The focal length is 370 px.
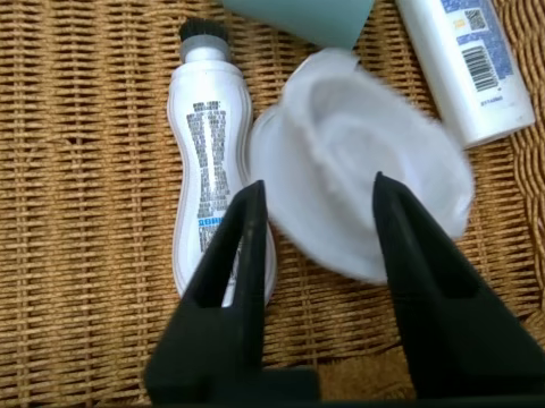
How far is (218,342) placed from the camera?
0.071 m

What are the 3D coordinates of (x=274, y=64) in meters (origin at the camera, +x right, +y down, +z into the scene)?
(0.001, -0.084, 0.219)

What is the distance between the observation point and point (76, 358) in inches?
7.16

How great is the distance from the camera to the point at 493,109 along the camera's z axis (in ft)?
0.656

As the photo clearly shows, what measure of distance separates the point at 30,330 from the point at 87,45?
0.151 metres

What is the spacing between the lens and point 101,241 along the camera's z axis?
19.2 cm

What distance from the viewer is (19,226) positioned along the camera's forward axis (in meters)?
0.188

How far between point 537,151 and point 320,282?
0.155 metres

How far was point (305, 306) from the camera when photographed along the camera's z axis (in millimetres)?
201

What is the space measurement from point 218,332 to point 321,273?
5.44 inches

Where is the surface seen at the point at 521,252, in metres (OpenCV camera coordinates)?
(0.158, 0.031, 0.224)

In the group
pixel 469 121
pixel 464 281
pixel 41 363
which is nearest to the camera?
pixel 464 281

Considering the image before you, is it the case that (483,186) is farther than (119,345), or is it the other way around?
(483,186)

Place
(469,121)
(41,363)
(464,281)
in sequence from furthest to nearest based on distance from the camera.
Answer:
(469,121) → (41,363) → (464,281)

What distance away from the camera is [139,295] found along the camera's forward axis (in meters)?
0.190

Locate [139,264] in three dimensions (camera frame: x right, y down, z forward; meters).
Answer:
(-0.069, 0.031, 0.193)

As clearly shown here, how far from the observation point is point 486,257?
22.2 centimetres

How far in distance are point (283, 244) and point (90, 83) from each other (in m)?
0.137

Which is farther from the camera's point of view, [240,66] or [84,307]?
[240,66]

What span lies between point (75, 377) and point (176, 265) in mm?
77

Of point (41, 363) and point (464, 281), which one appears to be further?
point (41, 363)

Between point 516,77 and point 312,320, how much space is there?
7.20 inches

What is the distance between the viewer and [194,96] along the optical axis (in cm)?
17.6
